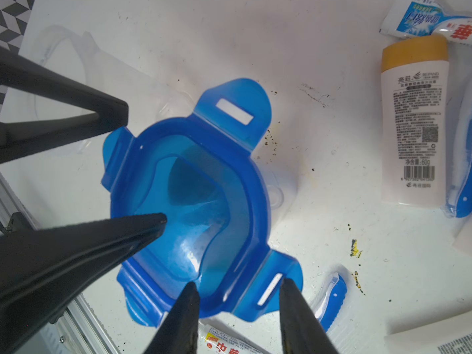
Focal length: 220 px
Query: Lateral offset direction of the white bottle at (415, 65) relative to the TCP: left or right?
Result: Right.
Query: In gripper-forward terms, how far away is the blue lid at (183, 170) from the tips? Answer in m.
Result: 0.033 meters.
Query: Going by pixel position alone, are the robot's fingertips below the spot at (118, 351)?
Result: No.
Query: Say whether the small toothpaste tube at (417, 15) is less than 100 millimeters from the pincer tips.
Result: No.
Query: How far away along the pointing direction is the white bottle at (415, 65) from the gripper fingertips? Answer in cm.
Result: 12.0 centimeters.
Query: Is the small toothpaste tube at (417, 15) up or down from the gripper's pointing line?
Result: Up.
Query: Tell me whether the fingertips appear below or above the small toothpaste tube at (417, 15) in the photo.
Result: Below.
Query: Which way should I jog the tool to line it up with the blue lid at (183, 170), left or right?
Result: Left.
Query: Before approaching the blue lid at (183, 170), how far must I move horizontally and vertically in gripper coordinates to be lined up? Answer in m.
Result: Left 0.022 meters / up 0.038 meters.
